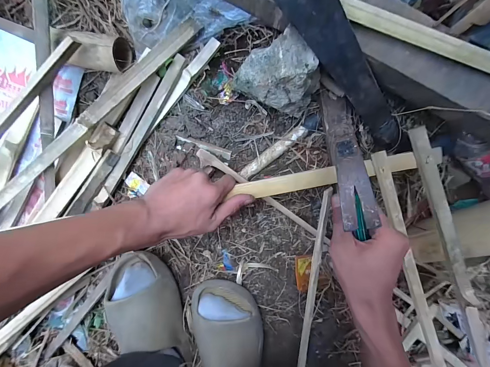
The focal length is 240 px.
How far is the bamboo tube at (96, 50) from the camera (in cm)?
31.7
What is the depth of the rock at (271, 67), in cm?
31.5
